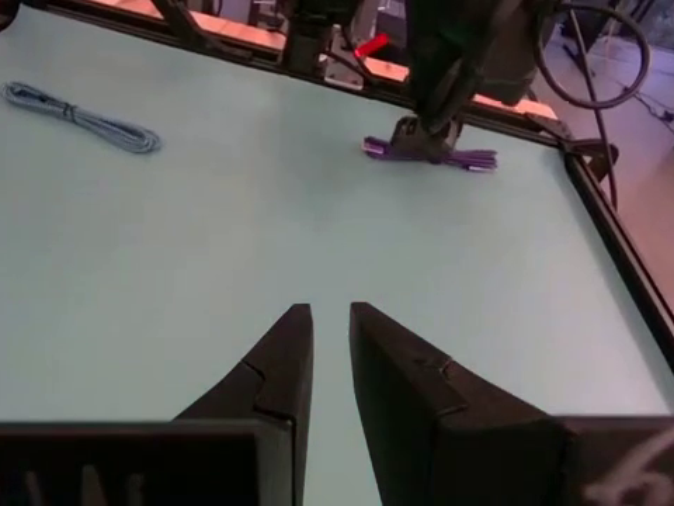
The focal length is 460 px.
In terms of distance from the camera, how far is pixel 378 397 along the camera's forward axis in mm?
84

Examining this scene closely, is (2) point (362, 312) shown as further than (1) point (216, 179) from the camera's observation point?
No

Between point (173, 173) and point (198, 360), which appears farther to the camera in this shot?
point (173, 173)

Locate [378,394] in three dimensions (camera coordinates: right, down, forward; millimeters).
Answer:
(7, 26, 84)

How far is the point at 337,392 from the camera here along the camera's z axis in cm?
29.1

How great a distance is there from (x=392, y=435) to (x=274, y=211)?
1.107 feet

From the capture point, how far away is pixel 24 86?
425mm

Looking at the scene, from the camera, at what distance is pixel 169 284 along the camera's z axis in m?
0.316

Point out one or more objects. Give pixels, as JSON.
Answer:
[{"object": "purple cable", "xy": [433, 155]}, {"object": "blue-grey cable", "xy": [80, 115]}]

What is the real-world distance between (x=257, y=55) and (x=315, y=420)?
1.680ft

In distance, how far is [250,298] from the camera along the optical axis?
1.072 ft

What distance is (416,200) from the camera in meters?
0.470

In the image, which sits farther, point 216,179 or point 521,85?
point 216,179

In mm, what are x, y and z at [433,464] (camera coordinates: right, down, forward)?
(13, 28, 62)

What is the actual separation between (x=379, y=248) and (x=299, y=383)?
337mm

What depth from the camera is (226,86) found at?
54.6 centimetres

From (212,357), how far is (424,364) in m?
0.235

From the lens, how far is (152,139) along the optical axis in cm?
42.1
